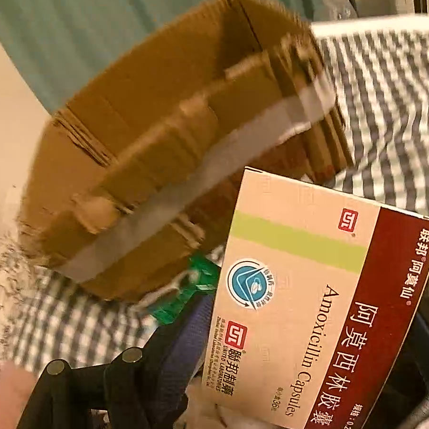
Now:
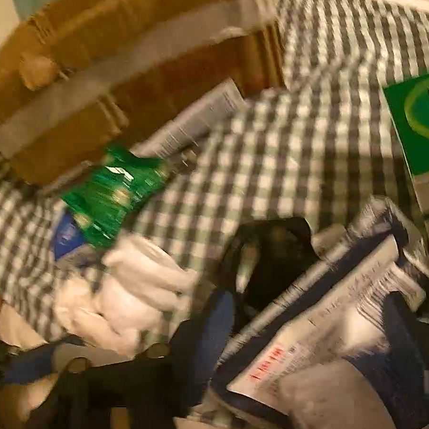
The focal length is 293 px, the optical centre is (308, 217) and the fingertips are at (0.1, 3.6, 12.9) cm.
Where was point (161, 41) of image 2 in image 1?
[225, 154]
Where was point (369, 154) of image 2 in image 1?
out of view
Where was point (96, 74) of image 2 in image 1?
[162, 200]
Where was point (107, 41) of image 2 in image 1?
[167, 169]
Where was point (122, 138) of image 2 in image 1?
[202, 248]
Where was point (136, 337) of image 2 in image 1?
out of view
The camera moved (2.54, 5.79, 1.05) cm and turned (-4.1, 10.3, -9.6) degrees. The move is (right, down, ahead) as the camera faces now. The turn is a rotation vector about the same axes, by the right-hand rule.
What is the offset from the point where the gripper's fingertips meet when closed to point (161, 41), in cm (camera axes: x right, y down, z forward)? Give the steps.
Match in image 1: (225, 154)
Lens distortion: too large to triangulate
Estimated depth ≈ 15.6 cm
Right of the camera ≈ -10.1 cm
Down from the camera ≈ -12.2 cm
From the fingertips = (right, down, depth) - fingertips = (-10.1, -12.2, 15.6) - (0.1, 3.6, 12.9) = (-10.2, -15.8, 2.7) cm
Is that point where the fingertips would close? no
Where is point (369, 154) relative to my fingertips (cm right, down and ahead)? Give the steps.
Match in image 1: out of view, so can't triangulate
Estimated depth ≈ 22.5 cm
Right of the camera ≈ 4.9 cm
Down from the camera ≈ -5.0 cm
From the fingertips = (right, down, depth) - fingertips = (4.9, -5.0, 22.5) - (0.1, 3.6, 12.9) = (4.8, -8.6, 9.6) cm
Is that point where the fingertips would close? no
